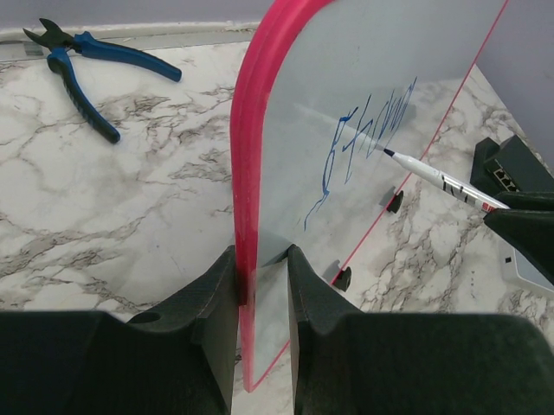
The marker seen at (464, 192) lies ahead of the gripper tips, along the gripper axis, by 0.057 meters.
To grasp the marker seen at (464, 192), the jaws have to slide right.
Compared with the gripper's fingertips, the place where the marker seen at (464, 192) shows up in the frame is higher.
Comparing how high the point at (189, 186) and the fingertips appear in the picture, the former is higher.
